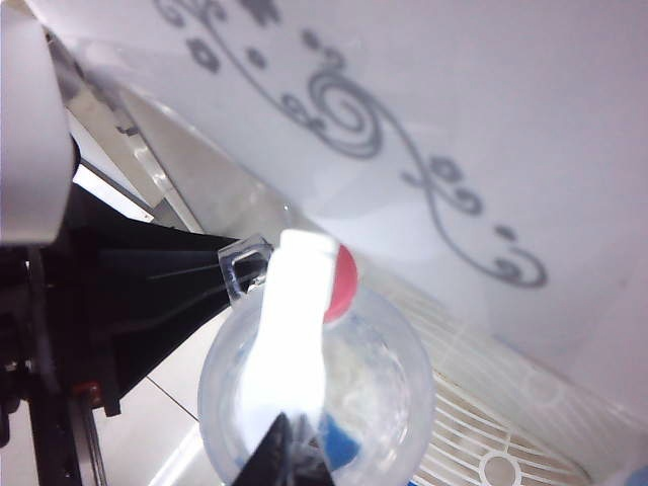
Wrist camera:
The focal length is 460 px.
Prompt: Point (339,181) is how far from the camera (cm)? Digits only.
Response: 7.1

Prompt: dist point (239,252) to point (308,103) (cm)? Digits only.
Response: 13.8

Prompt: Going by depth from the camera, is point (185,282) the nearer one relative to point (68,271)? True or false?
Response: false

